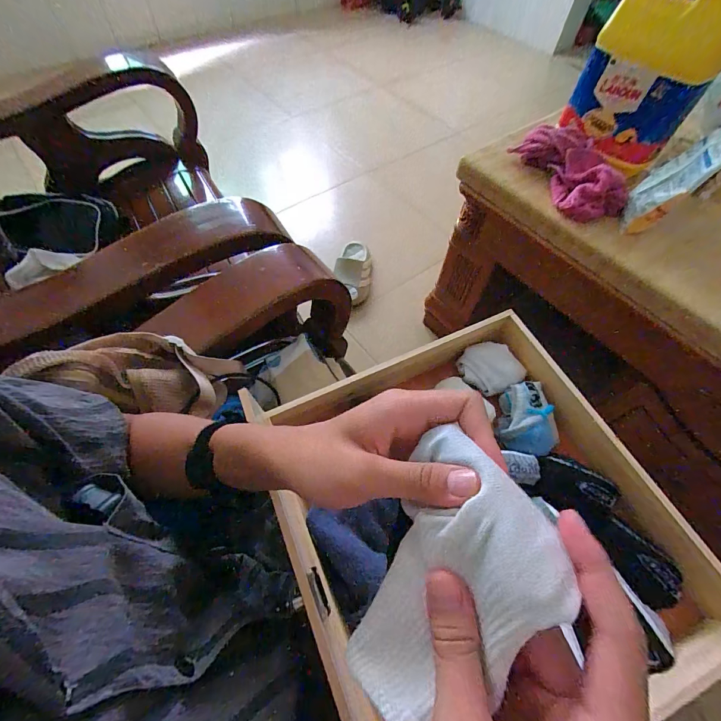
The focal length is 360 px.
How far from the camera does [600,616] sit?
156 mm

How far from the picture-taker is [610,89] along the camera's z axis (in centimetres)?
67.8

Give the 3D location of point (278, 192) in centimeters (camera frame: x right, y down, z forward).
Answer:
(-49.6, -101.9, 217.7)

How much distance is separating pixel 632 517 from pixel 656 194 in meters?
0.560

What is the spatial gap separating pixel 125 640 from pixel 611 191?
2.953ft

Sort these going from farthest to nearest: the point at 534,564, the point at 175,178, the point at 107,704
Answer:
the point at 175,178
the point at 107,704
the point at 534,564

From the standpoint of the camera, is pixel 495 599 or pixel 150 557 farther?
pixel 150 557

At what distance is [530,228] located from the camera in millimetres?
762

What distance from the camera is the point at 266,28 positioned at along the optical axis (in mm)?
2072

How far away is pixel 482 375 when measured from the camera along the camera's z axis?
20.03 inches

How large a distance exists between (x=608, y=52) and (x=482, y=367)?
673mm

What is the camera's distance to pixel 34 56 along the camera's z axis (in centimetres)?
88.9

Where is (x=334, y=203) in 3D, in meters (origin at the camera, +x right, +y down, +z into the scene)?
(-0.130, -0.792, 1.807)

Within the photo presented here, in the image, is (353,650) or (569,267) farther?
(569,267)

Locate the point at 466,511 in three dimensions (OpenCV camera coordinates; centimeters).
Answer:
(5.4, 7.7, 18.3)

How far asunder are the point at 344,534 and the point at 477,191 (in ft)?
2.605

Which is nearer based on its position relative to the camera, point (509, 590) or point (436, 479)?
point (509, 590)

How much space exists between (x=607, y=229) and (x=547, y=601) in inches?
28.78

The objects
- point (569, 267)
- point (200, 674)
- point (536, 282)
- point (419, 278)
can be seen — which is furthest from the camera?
point (419, 278)

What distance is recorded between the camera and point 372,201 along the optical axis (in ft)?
5.742

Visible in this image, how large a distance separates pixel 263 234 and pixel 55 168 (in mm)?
828

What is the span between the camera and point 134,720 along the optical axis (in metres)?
0.199

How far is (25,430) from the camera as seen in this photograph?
25.7cm
